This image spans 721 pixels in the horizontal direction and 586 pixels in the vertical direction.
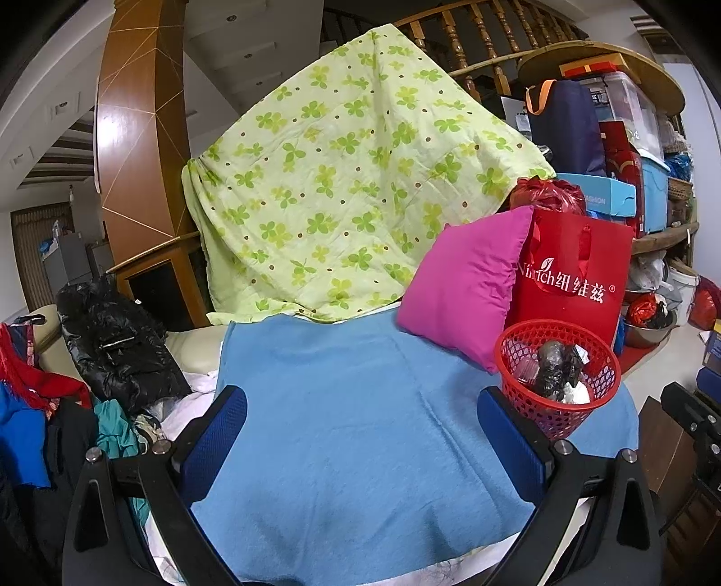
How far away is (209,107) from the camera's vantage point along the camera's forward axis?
8.895 ft

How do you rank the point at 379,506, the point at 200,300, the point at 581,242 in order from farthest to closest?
1. the point at 200,300
2. the point at 581,242
3. the point at 379,506

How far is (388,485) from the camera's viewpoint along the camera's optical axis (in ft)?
1.209

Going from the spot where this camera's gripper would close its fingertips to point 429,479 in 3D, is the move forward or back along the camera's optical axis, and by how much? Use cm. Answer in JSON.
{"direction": "forward", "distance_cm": 23.0}

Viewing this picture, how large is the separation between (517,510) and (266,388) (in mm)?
621

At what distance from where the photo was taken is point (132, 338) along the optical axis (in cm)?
68.7

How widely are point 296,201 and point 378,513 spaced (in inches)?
44.17

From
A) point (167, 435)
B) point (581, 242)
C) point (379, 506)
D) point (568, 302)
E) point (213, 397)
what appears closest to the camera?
point (379, 506)

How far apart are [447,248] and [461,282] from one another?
142 mm

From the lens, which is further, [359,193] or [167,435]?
[359,193]

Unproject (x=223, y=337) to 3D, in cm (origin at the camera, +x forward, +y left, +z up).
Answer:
(88.7, 47.9, -9.8)

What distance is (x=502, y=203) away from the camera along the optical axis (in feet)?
2.326

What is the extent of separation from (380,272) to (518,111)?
132.1cm

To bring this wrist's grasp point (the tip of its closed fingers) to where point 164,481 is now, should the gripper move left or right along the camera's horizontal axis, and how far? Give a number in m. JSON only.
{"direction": "left", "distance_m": 0.053}

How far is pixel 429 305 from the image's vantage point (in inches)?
26.88

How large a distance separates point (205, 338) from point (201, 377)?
18.3 cm

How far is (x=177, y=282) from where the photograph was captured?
953 millimetres

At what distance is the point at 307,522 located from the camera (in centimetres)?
32.3

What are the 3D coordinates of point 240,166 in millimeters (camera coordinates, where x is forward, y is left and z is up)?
(1022, 525, 629)

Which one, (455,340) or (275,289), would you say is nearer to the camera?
(455,340)

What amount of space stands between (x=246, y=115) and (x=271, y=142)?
210 mm

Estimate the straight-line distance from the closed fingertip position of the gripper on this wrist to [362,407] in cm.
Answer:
45.2

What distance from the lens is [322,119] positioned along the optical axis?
1.007 meters

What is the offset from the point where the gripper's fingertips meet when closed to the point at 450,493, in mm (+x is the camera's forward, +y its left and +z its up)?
(197, -134, -237)

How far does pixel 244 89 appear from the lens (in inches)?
108.20

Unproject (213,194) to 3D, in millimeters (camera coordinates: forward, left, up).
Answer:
(1007, 637, 499)

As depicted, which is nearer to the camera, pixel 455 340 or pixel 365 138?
pixel 455 340
